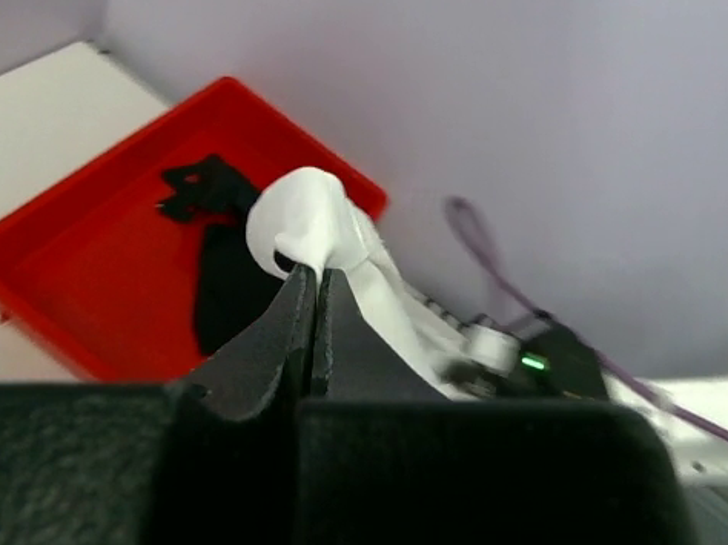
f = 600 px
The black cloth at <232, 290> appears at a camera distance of 689 millimetres.
